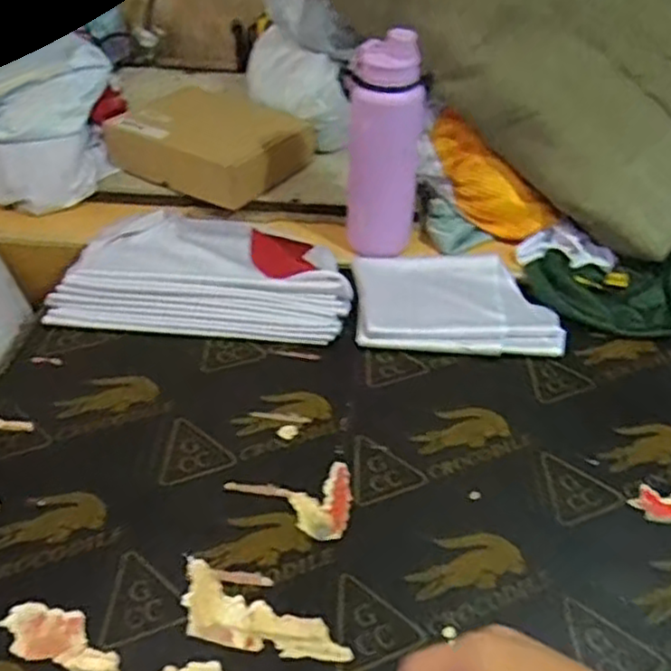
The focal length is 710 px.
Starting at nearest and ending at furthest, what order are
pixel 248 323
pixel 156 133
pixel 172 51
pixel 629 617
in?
pixel 629 617, pixel 248 323, pixel 156 133, pixel 172 51

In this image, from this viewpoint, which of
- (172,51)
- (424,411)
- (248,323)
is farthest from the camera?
(172,51)

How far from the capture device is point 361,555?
0.658 metres

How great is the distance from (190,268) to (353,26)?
0.454 meters

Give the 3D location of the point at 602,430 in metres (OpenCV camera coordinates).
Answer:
(0.298, 0.105, 0.793)

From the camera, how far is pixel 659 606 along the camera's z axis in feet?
2.074

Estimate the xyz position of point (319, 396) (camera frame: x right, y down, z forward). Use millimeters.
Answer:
(-18, 69, 802)

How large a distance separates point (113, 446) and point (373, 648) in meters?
0.342

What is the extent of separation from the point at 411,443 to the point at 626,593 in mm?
252

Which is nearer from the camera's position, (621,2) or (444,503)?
(444,503)

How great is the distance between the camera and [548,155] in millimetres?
960

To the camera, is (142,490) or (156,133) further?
(156,133)

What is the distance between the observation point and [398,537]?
67.6 centimetres

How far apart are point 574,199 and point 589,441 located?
362 millimetres

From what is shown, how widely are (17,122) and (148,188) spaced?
0.211 meters

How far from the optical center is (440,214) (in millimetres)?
1052

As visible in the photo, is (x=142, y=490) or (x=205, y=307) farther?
(x=205, y=307)

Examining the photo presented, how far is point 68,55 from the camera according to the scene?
3.619 feet

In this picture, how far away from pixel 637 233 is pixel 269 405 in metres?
0.545

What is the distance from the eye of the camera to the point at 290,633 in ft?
1.960

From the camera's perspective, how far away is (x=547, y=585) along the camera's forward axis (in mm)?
637

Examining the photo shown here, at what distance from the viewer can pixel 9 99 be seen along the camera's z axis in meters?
1.074

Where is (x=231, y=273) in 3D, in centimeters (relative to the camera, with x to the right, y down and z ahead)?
(-13.2, -7.9, 90.8)
